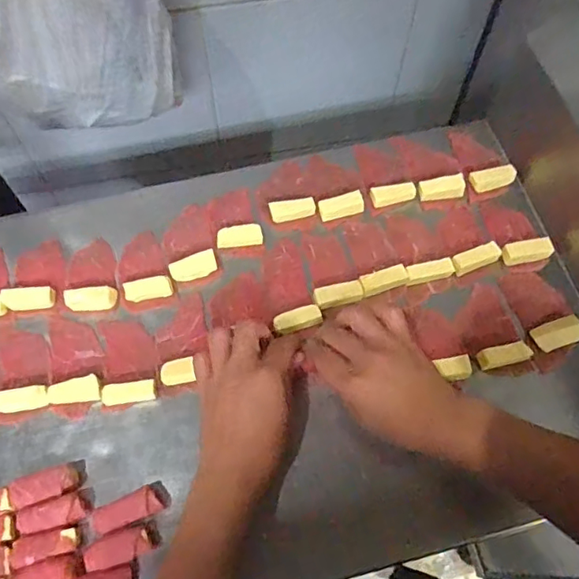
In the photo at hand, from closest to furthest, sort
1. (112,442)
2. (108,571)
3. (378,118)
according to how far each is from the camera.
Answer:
(108,571) → (112,442) → (378,118)

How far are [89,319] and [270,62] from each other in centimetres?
52.0

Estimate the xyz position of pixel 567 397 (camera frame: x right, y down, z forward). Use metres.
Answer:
(0.268, 0.105, 0.525)

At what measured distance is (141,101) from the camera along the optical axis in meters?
0.64

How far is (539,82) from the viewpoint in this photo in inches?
21.87

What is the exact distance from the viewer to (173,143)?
87.5 cm

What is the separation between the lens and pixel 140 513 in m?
0.45

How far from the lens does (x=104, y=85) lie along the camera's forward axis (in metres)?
0.61

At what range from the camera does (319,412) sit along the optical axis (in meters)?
0.51

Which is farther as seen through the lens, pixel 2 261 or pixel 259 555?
pixel 2 261

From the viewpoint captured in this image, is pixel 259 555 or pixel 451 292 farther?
pixel 451 292

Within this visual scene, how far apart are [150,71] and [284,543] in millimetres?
504

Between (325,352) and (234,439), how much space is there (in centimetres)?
10.8

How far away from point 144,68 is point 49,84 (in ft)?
0.34

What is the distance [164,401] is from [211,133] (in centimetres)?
52.0

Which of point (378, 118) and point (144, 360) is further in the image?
point (378, 118)

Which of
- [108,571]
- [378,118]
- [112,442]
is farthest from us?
[378,118]

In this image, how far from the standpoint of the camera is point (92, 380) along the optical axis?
509 mm

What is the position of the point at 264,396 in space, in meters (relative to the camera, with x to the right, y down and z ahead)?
(-0.020, 0.086, 0.440)

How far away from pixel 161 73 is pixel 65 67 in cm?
10.1

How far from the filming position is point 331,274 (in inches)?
22.27

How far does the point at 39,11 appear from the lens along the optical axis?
0.52 metres

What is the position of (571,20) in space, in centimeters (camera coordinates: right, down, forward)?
(26.8, -25.6, 51.7)
